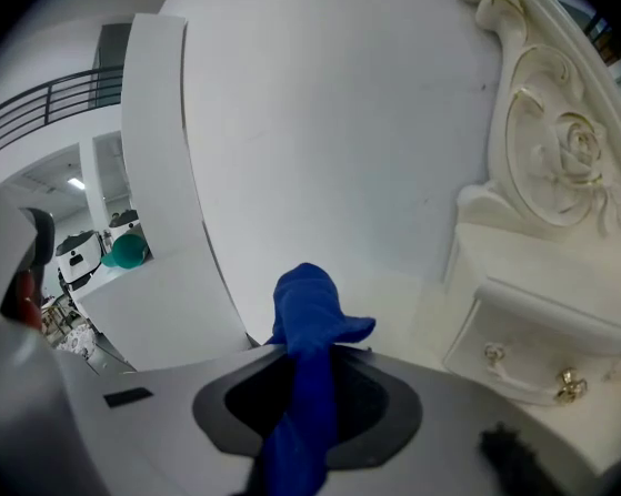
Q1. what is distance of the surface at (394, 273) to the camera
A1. 0.231 metres

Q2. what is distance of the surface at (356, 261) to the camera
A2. 0.268 metres

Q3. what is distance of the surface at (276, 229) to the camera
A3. 0.370 metres

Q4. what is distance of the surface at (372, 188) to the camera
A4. 0.214 metres

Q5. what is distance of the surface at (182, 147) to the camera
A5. 0.532 metres

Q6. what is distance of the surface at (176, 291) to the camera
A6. 0.584 metres

